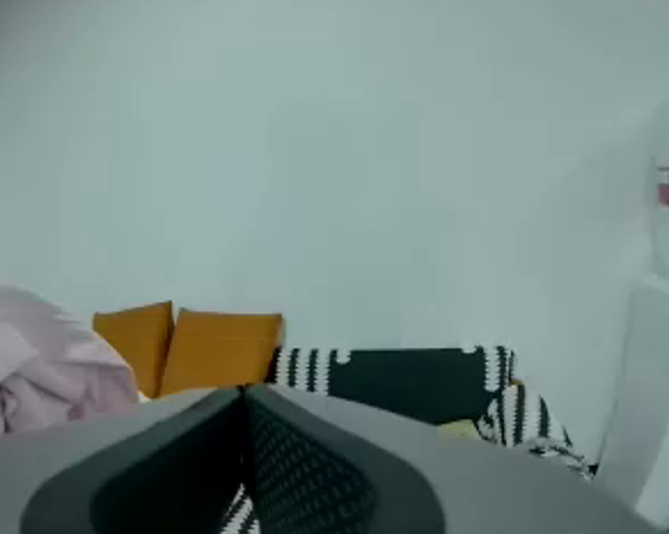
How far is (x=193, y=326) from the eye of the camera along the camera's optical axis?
1.319m

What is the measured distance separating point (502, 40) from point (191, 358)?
1.670m

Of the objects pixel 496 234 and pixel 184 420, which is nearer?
pixel 184 420

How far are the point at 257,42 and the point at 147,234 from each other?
0.945m

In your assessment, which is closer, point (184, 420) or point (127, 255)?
point (184, 420)

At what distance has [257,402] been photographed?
98 millimetres

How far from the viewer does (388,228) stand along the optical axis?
1.250 meters

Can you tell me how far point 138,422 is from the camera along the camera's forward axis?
7.7cm

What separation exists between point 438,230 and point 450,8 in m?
0.812

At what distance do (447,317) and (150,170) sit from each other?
133.5 cm

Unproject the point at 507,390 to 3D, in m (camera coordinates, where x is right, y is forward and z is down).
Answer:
(0.609, 1.190, 0.432)

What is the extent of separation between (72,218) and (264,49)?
1.245 metres

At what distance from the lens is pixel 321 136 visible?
1220mm

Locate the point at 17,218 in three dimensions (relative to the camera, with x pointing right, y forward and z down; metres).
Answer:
(-1.780, 1.428, -0.230)

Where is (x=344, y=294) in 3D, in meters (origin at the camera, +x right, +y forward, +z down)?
(0.039, 1.300, 0.102)

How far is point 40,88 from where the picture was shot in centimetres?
129.0

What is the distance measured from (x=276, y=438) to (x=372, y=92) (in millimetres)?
1280

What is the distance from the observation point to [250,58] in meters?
1.179

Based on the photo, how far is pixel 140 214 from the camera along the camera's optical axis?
1.341m

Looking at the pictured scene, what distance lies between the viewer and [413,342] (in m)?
1.292
